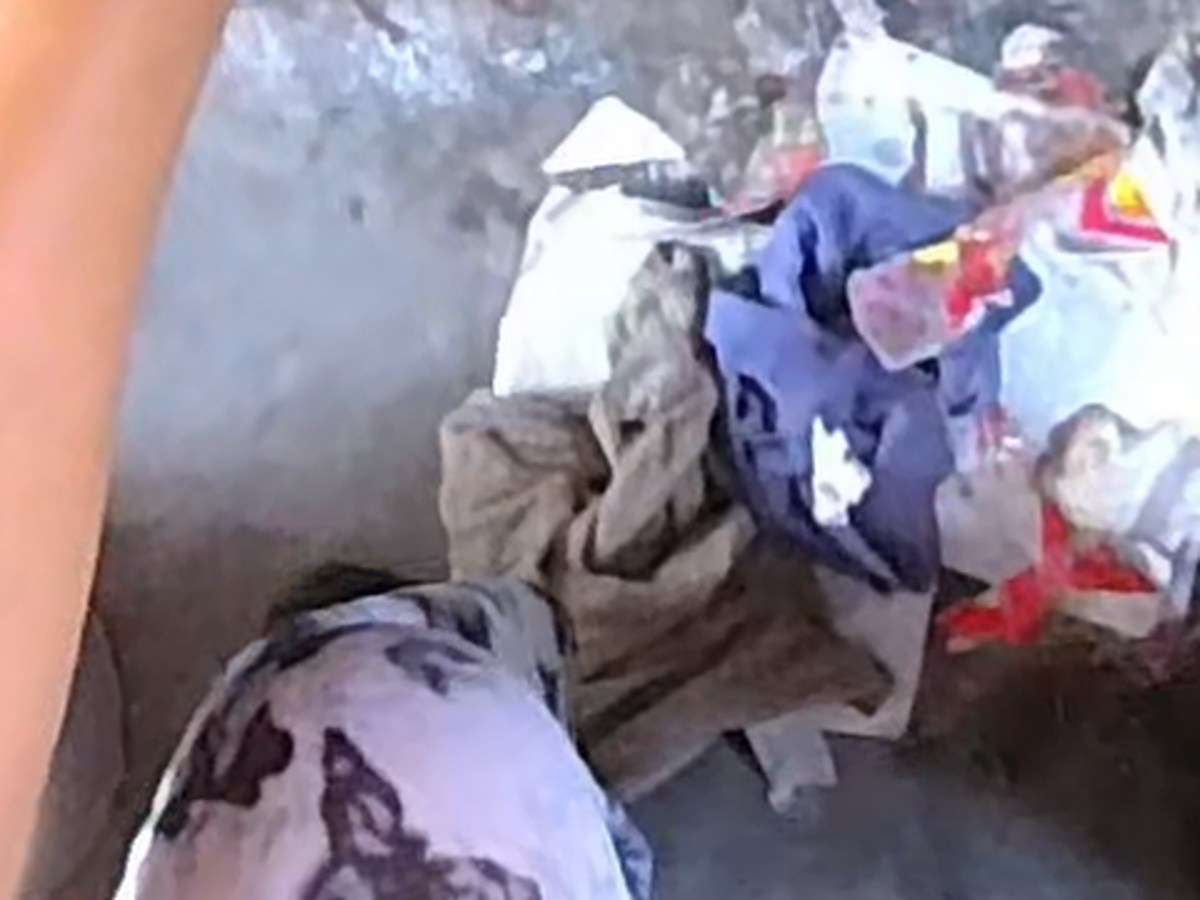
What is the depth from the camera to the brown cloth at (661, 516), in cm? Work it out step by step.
Edges: (629, 284), (900, 724)
Real span across the view ≈ 21.9 cm
Span in the image = sqrt((900 - 629)^2 + (724 - 284)^2) = 517 px
Focal length ≈ 1940 px
Distance from the camera = focal length * real span / span in the image = 1940 * 21.9 / 517 = 82.2 cm
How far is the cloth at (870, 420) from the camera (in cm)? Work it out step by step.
Edges: (865, 168), (868, 587)
Real span across the view ≈ 17.6 cm
Span in the image = sqrt((868 - 865)^2 + (587 - 168)^2) = 419 px
Distance from the camera = focal length * real span / span in the image = 1940 * 17.6 / 419 = 81.5 cm
